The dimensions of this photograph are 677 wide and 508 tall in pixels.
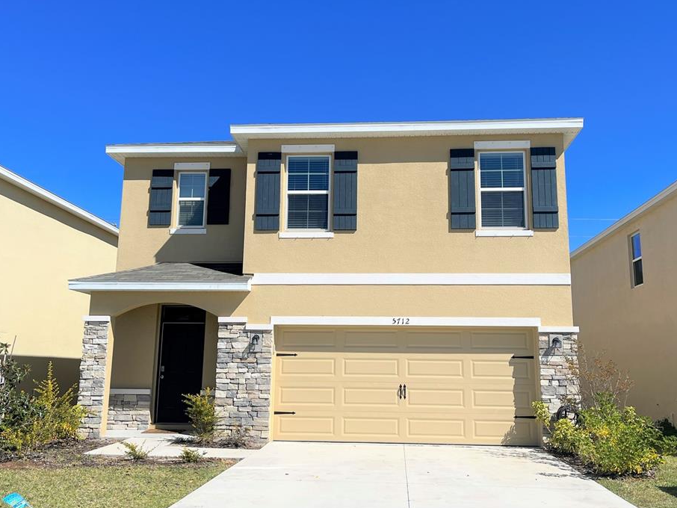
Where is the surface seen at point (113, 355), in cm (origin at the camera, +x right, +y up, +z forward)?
(-461, -207, 1188)

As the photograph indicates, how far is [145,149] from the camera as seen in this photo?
41.0 feet

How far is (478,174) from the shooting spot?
11104 millimetres

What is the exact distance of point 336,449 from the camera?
32.4ft

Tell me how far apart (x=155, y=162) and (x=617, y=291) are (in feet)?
42.8

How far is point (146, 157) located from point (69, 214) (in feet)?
13.6

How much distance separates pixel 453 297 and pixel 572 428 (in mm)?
2930

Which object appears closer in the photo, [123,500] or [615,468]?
[123,500]

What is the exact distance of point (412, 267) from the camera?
35.3 feet

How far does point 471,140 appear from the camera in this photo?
437 inches

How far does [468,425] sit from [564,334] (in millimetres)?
2373

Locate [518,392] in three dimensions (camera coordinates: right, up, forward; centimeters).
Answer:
(324, -250, 1039)

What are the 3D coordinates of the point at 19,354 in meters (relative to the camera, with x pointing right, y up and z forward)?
(-7.45, -2.35, 13.57)

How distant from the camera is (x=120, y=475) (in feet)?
25.5

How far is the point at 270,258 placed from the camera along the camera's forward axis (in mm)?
11051

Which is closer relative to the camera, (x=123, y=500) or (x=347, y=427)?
(x=123, y=500)

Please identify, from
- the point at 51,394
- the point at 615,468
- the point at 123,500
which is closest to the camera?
the point at 123,500

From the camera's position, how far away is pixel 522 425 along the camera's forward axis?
1029cm

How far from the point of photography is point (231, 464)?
28.3 feet

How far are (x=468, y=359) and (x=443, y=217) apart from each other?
2.69 metres

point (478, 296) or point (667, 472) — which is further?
point (478, 296)

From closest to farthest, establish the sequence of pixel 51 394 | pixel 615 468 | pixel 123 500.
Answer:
pixel 123 500
pixel 615 468
pixel 51 394

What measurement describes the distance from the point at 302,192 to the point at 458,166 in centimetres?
305
